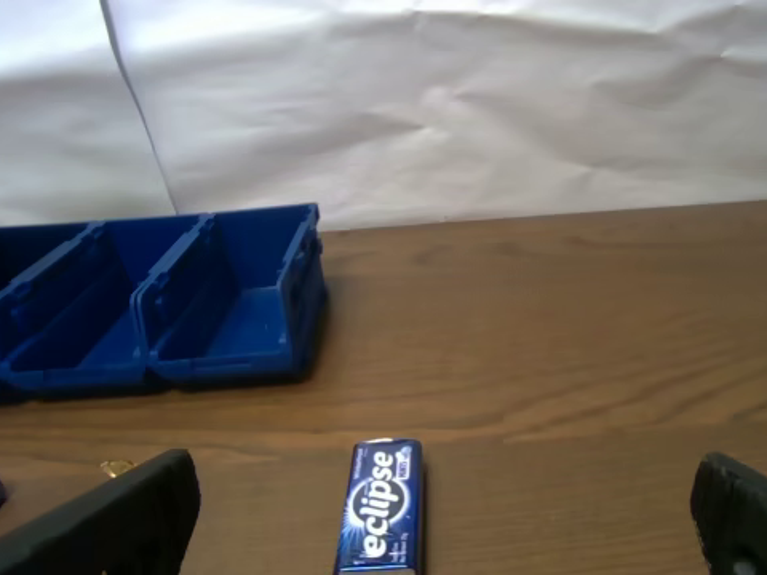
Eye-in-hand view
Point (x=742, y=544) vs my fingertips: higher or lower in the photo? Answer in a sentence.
Point (x=742, y=544) is lower in the photo.

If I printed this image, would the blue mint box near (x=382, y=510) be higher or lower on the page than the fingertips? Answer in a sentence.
The blue mint box near (x=382, y=510) is lower in the image.

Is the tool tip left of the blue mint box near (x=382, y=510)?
Nope

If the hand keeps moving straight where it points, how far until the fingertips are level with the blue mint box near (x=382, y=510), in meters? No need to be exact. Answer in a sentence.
The axial distance from the jaws to the blue mint box near (x=382, y=510) is 0.10 m.

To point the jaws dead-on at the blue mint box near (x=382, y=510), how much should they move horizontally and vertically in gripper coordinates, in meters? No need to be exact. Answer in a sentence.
The in-plane displacement from the gripper axis to the blue mint box near (x=382, y=510) amounts to 0.04 m left and 0.14 m down.

